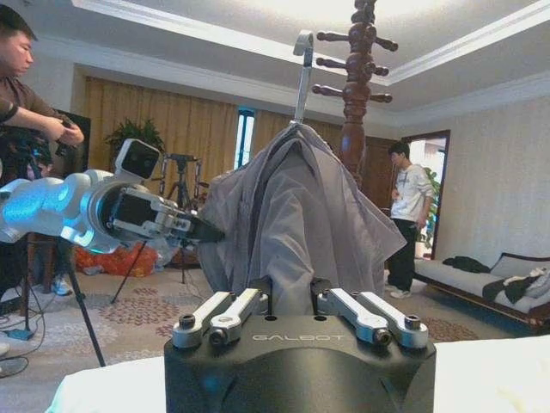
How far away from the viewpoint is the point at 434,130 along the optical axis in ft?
15.479

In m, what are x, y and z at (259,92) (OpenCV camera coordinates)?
(-0.153, -1.621, 4.677)

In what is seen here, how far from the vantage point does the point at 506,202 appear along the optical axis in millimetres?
3641

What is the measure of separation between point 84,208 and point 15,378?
1743 mm

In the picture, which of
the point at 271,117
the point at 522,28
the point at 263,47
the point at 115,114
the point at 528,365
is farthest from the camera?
the point at 271,117

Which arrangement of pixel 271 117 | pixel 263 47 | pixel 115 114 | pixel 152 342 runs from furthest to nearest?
pixel 271 117, pixel 115 114, pixel 263 47, pixel 152 342

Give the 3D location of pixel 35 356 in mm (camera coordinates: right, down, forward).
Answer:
(-1248, 783, 1769)

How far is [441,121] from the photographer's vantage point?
461.5cm

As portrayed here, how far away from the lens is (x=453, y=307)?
3.517 metres

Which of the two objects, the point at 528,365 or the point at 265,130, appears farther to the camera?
the point at 265,130

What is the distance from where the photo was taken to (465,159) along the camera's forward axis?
4.194 metres

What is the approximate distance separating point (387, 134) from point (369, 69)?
4712 millimetres

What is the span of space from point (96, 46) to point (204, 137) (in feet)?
5.888

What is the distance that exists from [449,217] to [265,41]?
123.30 inches

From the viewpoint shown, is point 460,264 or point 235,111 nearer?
point 460,264

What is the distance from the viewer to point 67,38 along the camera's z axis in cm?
378.5

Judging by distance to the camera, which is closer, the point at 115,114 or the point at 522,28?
the point at 522,28

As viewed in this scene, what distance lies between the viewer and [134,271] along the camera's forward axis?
133.09 inches

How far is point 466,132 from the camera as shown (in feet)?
13.837

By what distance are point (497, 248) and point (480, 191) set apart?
69.0 centimetres

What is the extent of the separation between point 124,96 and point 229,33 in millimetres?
2003

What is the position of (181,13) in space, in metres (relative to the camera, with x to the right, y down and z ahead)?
(-0.859, -1.886, 3.216)

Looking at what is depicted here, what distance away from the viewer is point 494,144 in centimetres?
383.6
